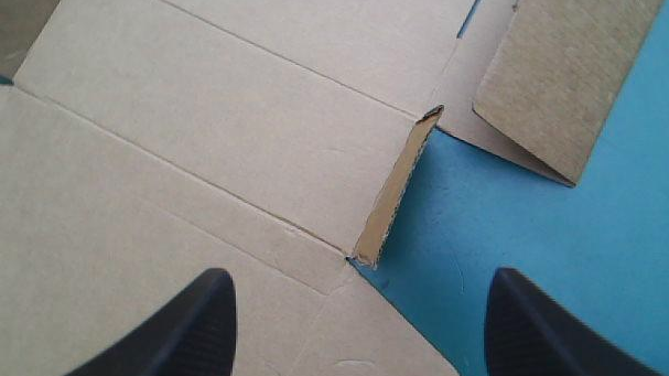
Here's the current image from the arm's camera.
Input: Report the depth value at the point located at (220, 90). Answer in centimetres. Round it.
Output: 38
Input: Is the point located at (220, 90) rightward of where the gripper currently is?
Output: No
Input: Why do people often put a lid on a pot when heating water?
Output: A lid traps heat and steam, so the water boils faster.
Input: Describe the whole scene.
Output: A creased piece of brown cardboard with flaps lies over a blue surface. One narrow tab sticks out near the middle. Two dark gripper fingers reach in from the bottom edge of the view.
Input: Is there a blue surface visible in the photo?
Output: Yes, a blue surface shows on the right side of the photo.
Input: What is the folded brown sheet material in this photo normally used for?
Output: It is cardboard, which is normally used to make boxes for packing and shipping things.
